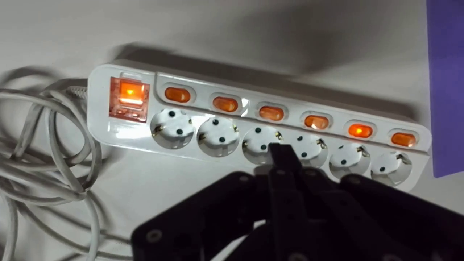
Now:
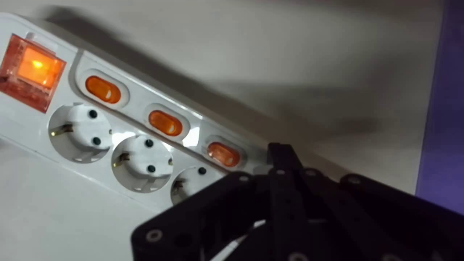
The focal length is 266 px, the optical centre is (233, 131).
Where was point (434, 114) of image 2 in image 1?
[434, 51]
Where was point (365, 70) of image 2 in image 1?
[370, 32]
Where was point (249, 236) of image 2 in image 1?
on the gripper
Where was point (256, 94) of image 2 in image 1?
[290, 74]
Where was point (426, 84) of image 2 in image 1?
[422, 29]
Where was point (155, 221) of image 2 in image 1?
on the gripper
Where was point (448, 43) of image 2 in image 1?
out of view
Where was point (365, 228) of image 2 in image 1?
on the gripper
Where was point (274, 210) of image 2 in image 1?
on the gripper
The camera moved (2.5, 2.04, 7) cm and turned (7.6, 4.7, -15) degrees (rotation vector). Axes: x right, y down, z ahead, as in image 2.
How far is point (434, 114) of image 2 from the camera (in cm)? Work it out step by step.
In image 1: (434, 51)
Lens distortion: small
Without the rotation = (434, 51) rotated by (-7.6, -4.7, 15) degrees = (407, 139)
Parallax in x = 407 - 434 = -27 px
Pixels from centre = 407 - 233 = 174 px
Depth = (focal length · move right - pixels from centre · move ahead) / parallax = (266 · 2.5 - 174 · 7) / (-27) = (665 - 1218) / (-27) = -553 / (-27) = 20.5 cm
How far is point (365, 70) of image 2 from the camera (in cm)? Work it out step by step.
In image 1: (370, 32)
Lens distortion: small
Without the rotation = (370, 32) rotated by (-7.6, -4.7, 15) degrees = (355, 106)
Parallax in y = 106 - 70 = 36 px
Pixels from centre = 106 - 131 = -25 px
Depth = (focal length · move down - pixels from centre · move ahead) / parallax = (266 · 2.04 - (-25) · 7) / 36 = (542.64 - (-175)) / 36 = 717.64 / 36 = 19.9 cm
